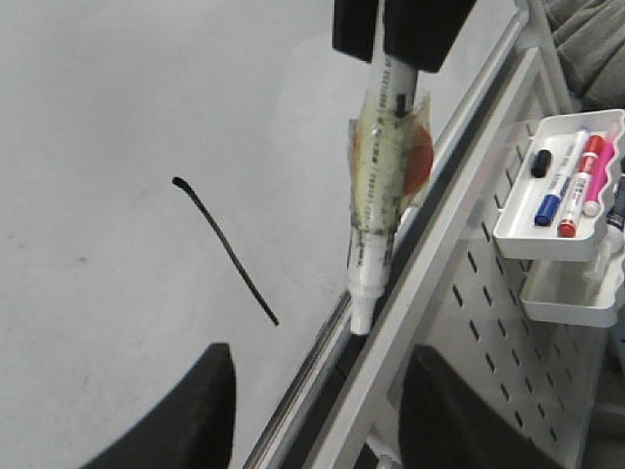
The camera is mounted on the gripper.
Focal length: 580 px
which nearer the spot at x=571, y=340 or the spot at x=464, y=251: the spot at x=464, y=251
camera depth of the spot at x=143, y=451: 7.5 centimeters
estimated 3D distance, the spot at x=179, y=366 to the spot at x=571, y=340: 56.4 centimeters
sensor-to-spot at x=385, y=332 distance: 38.7 centimeters
proximity winner the spot at x=298, y=168 vs the spot at x=179, y=366: the spot at x=179, y=366
the spot at x=359, y=308 camera range: 19.3 centimeters
